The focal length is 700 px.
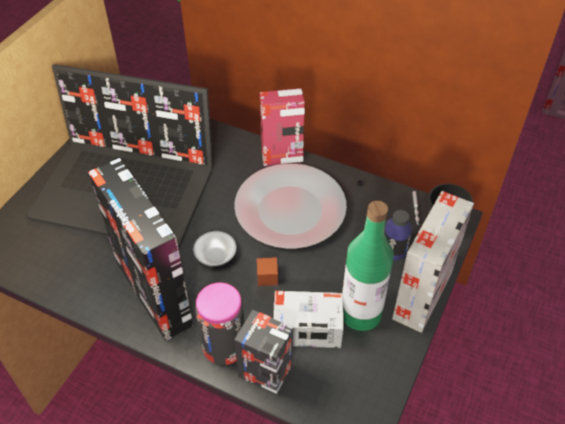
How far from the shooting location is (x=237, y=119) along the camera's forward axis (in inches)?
83.32

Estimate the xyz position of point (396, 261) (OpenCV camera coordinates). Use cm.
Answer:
(22.4, 9.7, 137.5)

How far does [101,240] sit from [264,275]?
353 mm

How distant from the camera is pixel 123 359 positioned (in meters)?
2.02

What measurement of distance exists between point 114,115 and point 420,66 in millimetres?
731

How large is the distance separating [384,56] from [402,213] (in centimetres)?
54.7

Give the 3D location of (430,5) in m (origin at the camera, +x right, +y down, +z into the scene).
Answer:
(0.329, -0.458, 1.551)

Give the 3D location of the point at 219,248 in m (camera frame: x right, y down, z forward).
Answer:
(-0.127, 0.072, 1.391)

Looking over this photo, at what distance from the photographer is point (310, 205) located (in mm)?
1463

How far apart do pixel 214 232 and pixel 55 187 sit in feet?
1.24

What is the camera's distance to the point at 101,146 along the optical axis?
5.110 ft

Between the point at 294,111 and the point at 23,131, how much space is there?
56.8cm

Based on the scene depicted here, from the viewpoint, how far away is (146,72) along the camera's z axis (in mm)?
2863

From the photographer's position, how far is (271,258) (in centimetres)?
133.3

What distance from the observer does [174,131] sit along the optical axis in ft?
4.83

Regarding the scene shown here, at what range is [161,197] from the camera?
1.47 m

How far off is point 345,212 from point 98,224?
1.660 ft

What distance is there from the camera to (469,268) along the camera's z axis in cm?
211.6
